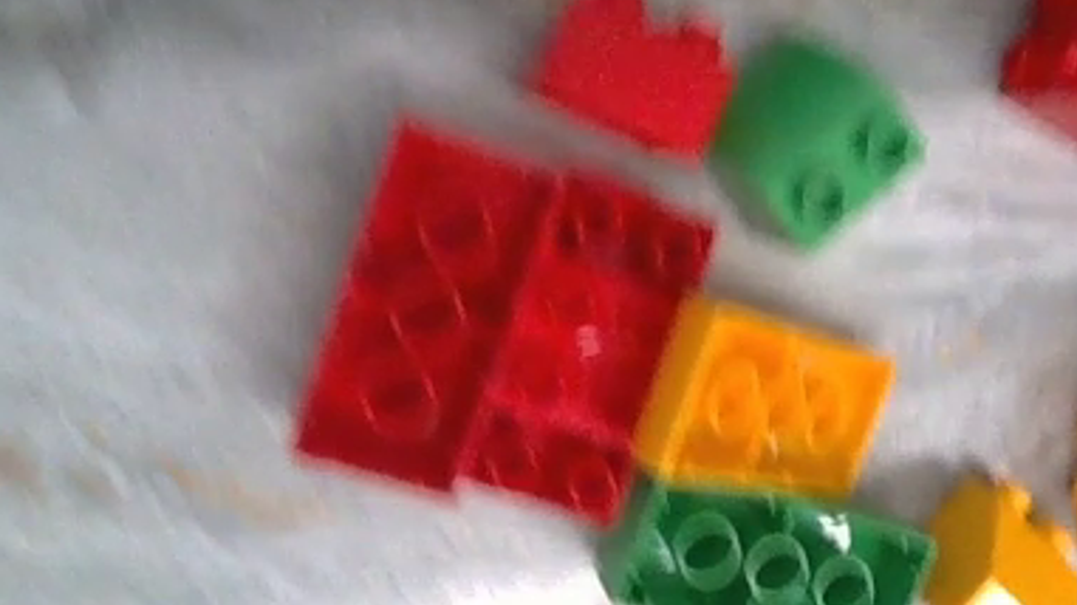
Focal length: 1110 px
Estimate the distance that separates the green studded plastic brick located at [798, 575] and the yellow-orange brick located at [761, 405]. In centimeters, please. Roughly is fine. 4
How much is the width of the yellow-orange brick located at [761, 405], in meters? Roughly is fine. 0.03
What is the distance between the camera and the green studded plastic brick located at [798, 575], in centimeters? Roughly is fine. 23
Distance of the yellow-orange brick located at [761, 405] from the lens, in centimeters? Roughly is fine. 22
